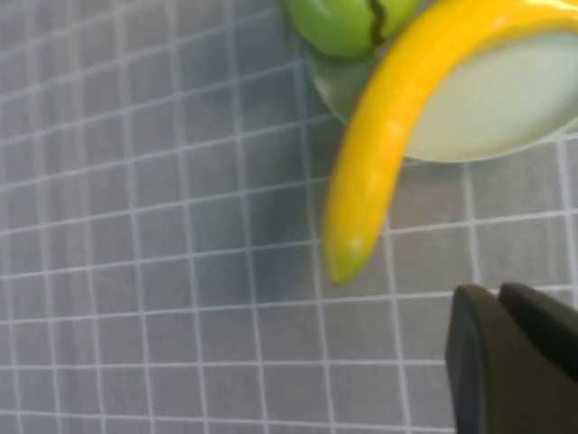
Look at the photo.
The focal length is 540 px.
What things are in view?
Yellow banana, green round item, pale plate, grey checked surface, dark gripper fingers.
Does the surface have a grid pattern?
Yes, it has pale lines forming a grid.
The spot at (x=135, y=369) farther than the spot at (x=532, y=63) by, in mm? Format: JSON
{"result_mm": 126}
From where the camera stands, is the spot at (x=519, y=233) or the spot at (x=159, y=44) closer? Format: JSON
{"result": "spot at (x=519, y=233)"}
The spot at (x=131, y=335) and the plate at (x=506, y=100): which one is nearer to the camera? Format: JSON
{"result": "plate at (x=506, y=100)"}
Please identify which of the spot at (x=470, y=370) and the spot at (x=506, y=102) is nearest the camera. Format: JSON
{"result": "spot at (x=470, y=370)"}
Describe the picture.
A yellow banana and a green, rounded item rest on a pale plate on a grey surface with white grid lines, with a dark gripper at the lower right.
